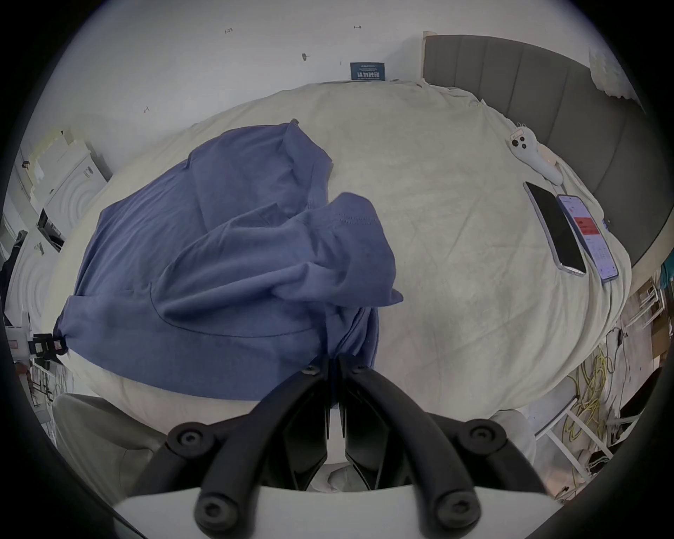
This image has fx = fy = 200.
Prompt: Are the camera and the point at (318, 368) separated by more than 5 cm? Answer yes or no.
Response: yes

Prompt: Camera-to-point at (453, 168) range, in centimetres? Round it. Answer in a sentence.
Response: It's roughly 21 cm from the lens.

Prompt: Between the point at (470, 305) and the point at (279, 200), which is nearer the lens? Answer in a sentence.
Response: Pretty sure it's the point at (470, 305).

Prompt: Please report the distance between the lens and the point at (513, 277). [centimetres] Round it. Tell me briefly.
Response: 13 cm or so.

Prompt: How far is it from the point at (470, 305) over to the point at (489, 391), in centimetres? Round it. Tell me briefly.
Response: About 7 cm, straight-line.

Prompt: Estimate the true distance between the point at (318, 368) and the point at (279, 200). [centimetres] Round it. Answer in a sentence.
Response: My estimate is 18 cm.

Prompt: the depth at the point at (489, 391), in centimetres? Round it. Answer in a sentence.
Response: I'd say 10 cm.

